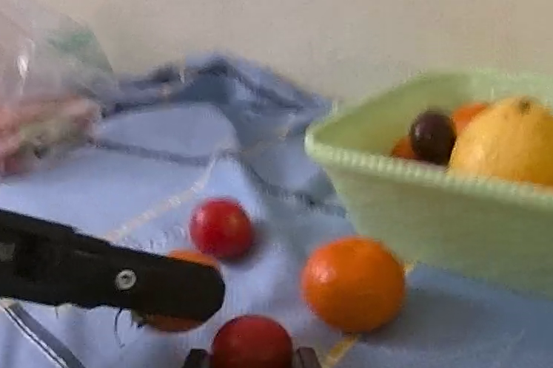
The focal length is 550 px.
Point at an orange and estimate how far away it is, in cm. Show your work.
Location: (354, 282)
Opposite edges: (318, 248), (390, 320)
Apparent size = sqrt((390 - 318)**2 + (320 - 248)**2) = 102 px
True size ~ 3.8 cm
Distance = focal length * true size / apparent size = 550 * 3.8 / 102 = 20.5 cm
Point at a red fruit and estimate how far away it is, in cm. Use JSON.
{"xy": [251, 349], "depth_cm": 13.2}
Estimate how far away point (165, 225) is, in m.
0.301
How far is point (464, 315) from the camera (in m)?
0.200
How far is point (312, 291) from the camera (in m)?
0.200
